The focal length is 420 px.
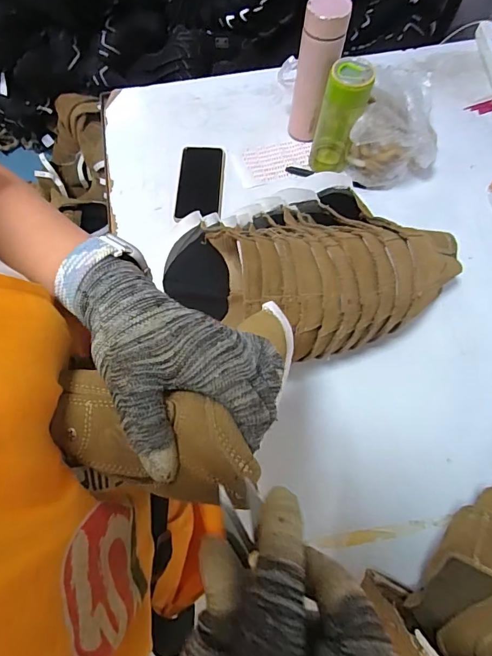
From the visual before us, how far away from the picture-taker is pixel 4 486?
189 millimetres

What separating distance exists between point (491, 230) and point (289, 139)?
1.265 ft

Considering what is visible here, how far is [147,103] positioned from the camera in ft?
2.619

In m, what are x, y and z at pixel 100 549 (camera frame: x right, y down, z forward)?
(-0.085, 0.123, 0.246)

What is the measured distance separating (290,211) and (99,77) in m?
1.217

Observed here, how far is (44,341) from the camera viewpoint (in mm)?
240

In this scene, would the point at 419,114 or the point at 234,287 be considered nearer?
the point at 234,287

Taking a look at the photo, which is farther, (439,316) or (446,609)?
(439,316)

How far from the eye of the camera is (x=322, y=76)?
643 millimetres

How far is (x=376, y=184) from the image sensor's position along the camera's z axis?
0.725m

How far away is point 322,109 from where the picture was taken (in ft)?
2.127

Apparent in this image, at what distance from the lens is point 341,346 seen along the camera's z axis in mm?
560

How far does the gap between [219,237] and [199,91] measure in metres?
0.505

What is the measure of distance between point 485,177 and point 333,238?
1.437ft

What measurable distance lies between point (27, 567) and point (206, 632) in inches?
3.24

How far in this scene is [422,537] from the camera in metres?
0.555

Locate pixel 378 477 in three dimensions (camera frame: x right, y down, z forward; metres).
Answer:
(0.167, 0.186, 0.580)

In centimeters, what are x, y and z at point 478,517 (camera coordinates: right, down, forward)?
(23.2, 18.6, 46.8)

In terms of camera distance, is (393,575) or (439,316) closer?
(393,575)

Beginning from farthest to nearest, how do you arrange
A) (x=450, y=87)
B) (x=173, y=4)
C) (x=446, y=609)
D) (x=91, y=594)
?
1. (x=173, y=4)
2. (x=450, y=87)
3. (x=446, y=609)
4. (x=91, y=594)

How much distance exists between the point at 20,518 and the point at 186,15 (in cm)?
171.3

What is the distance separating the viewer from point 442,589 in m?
0.464

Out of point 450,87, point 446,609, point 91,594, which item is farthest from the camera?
point 450,87
